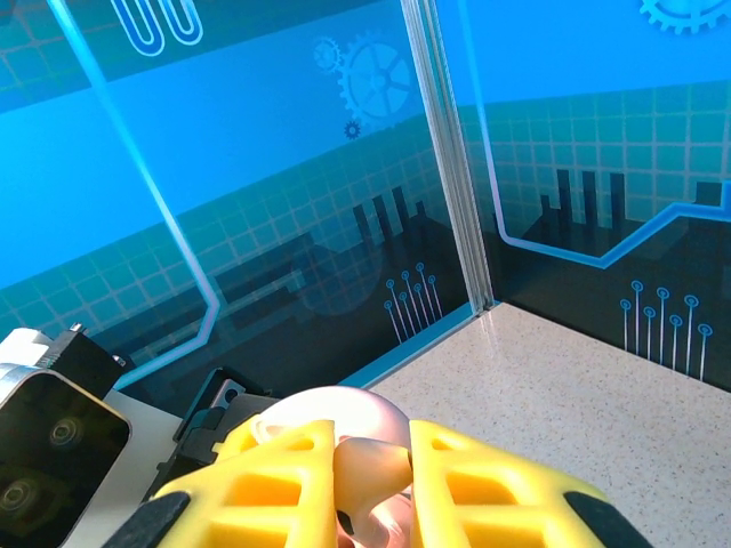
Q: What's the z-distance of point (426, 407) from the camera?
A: 736 mm
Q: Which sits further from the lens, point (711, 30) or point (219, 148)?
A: Point (219, 148)
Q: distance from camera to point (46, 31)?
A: 534 mm
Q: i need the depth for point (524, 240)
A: 812 mm
